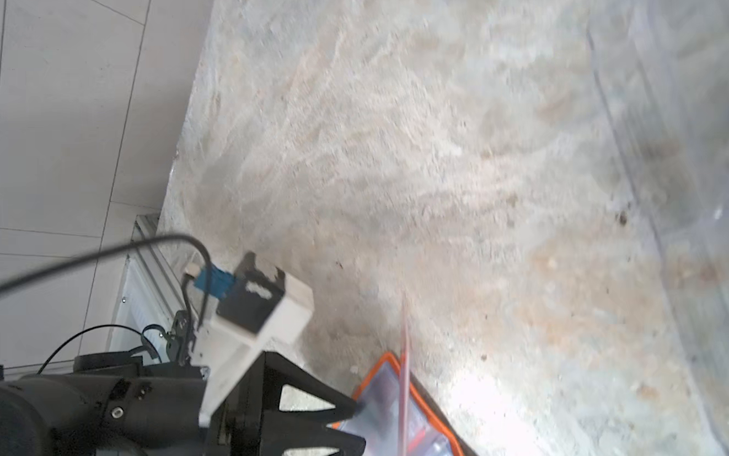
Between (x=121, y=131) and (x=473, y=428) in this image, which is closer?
(x=473, y=428)

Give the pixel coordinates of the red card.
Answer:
[405,385]

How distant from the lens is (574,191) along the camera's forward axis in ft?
0.67

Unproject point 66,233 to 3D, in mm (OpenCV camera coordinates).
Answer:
(-438, 12, 597)

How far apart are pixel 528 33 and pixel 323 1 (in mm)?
208

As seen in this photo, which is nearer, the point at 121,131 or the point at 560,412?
the point at 560,412

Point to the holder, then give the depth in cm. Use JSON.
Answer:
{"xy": [454, 451], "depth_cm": 22.6}

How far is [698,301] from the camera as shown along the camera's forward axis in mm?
160

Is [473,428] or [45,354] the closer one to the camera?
[473,428]

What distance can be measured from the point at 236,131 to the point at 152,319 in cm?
31.0

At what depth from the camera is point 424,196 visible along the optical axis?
0.27 metres

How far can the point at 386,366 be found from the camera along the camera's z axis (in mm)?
276

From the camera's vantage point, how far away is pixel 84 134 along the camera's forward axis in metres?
0.56

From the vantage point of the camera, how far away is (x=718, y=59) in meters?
0.17

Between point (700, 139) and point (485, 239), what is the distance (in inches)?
4.54

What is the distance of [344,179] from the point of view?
332 millimetres

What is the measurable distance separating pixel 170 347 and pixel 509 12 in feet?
1.61

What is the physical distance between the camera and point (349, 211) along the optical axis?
324 mm

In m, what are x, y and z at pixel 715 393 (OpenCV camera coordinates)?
(0.164, 0.071, 0.150)
